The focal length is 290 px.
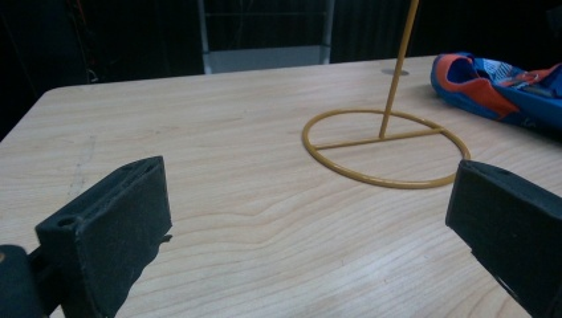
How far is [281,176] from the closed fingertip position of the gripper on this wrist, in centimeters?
12.4

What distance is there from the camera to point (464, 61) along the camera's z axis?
0.375 meters

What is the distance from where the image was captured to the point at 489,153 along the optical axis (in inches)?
10.92

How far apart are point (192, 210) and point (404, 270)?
0.140 m

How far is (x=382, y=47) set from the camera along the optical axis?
7.895 ft

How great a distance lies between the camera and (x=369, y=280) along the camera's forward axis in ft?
0.511

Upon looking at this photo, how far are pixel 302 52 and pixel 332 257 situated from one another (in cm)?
178.2

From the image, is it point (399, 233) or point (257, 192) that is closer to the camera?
point (399, 233)

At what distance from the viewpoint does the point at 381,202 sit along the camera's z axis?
212mm

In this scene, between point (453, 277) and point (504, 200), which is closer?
point (504, 200)

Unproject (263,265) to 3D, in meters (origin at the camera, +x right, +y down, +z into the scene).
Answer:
(-0.010, 0.060, 0.163)

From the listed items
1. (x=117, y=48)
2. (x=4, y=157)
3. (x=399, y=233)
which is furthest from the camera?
(x=117, y=48)

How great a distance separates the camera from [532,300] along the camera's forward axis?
65mm

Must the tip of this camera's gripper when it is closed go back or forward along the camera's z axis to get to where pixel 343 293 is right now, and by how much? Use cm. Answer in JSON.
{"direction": "forward", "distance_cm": 3.6}

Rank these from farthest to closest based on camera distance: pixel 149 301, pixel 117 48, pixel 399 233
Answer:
pixel 117 48, pixel 399 233, pixel 149 301

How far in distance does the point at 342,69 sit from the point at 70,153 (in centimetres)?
44.1

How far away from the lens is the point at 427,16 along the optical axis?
1373mm

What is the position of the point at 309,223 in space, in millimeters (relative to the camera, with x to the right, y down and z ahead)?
(19, 43, 192)

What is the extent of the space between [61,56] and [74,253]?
1363 millimetres

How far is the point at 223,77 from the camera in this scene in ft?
1.562

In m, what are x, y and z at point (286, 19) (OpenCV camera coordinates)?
(0.038, -0.922, 1.883)

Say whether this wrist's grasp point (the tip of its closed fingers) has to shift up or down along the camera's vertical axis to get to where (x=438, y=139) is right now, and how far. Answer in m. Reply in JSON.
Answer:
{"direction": "up", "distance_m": 0.028}

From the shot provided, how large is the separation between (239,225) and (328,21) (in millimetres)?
1753

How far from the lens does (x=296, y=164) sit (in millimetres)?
253

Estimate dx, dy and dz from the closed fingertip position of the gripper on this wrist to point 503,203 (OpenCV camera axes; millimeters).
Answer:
(47, 4, -41)

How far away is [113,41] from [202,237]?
6.064 feet

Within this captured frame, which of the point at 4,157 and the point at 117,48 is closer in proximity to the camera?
the point at 4,157
